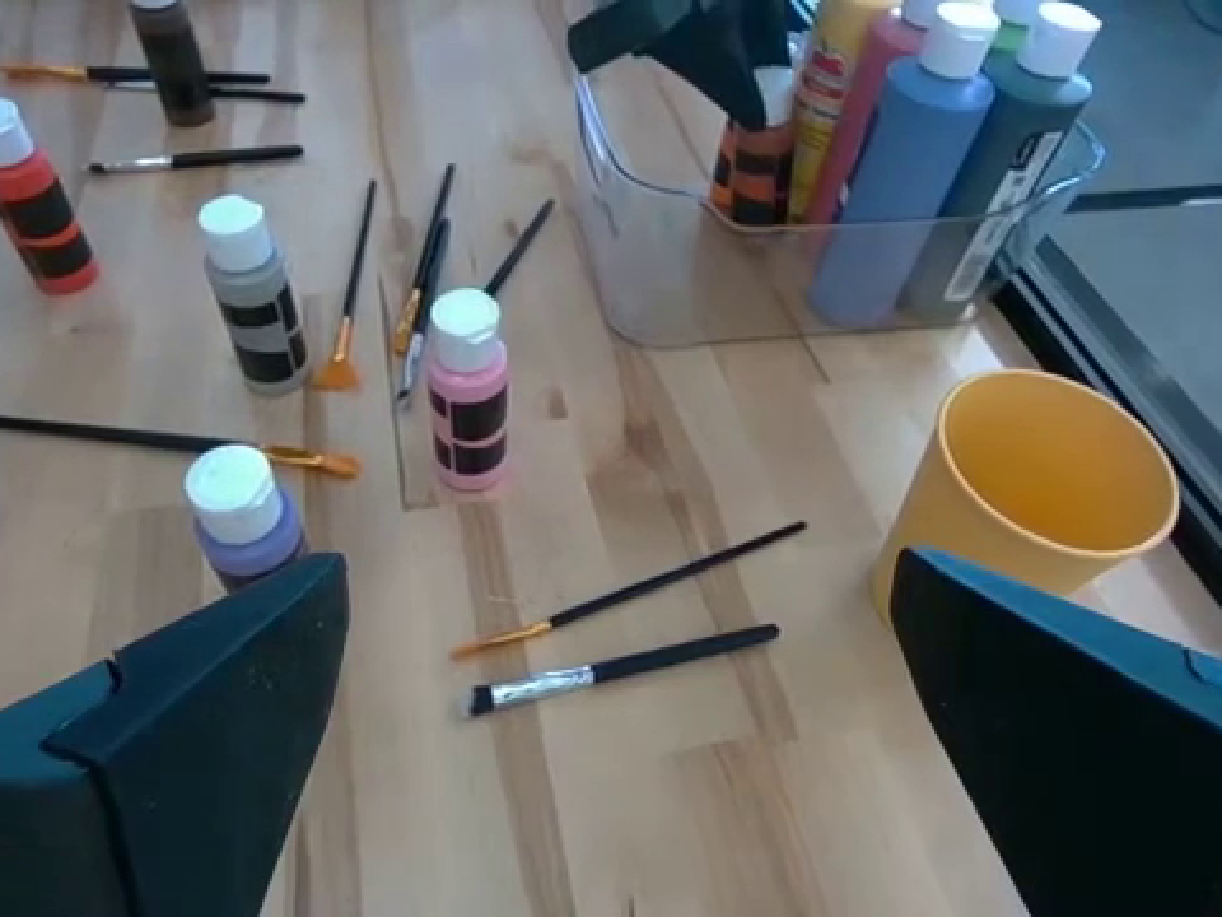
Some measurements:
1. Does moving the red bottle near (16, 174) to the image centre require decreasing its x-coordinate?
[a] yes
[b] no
b
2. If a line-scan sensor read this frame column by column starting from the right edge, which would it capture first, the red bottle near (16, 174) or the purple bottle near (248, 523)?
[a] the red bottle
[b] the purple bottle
b
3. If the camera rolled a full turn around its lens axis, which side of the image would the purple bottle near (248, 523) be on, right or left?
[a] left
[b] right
a
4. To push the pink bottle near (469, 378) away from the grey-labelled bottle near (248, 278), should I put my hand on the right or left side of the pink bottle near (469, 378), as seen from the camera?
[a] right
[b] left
b
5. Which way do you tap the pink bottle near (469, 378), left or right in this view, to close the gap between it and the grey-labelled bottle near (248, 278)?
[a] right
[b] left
b
